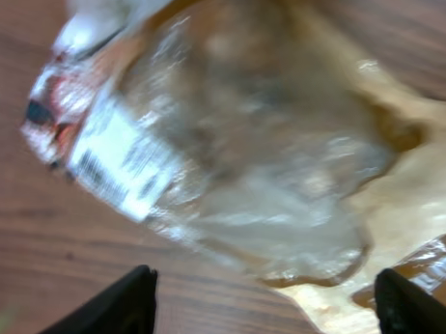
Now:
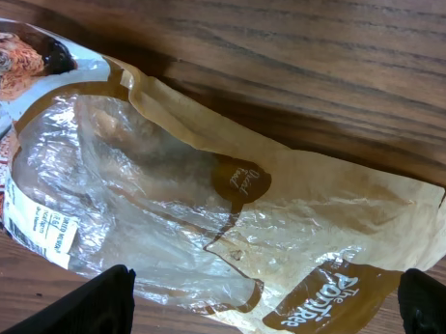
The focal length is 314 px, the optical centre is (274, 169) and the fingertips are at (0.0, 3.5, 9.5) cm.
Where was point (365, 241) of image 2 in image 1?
out of view
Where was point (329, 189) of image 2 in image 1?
out of view
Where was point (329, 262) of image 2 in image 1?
out of view
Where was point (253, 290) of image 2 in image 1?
[355, 259]
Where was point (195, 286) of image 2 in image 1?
[281, 253]
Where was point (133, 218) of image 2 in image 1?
[258, 159]
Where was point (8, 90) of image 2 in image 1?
out of view
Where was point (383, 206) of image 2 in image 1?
out of view
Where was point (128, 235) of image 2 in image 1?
[242, 180]
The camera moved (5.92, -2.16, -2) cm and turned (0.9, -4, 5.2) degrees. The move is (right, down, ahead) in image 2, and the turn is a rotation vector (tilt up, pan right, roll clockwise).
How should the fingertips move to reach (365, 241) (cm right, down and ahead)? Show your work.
In image 1: out of view, so can't triangulate
Depth: about 12.6 cm
Right of the camera = (x - centre x) * depth / focal length = (365 - 274) * 12.6 / 314 = 3.7 cm
Down from the camera = (y - centre y) * depth / focal length = (241 - 169) * 12.6 / 314 = 2.9 cm
Offset = (right, down, depth) - fingertips = (3.7, 2.9, 12.6) - (0.0, 3.5, 9.5) = (3.7, -0.6, 3.1) cm
Between the fingers? no
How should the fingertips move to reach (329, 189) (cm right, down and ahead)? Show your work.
In image 1: out of view, so can't triangulate
Depth: about 12.3 cm
Right of the camera = (x - centre x) * depth / focal length = (329 - 274) * 12.3 / 314 = 2.2 cm
Down from the camera = (y - centre y) * depth / focal length = (189 - 169) * 12.3 / 314 = 0.8 cm
Offset = (right, down, depth) - fingertips = (2.2, 0.8, 12.3) - (0.0, 3.5, 9.5) = (2.2, -2.7, 2.8) cm
Between the fingers? no
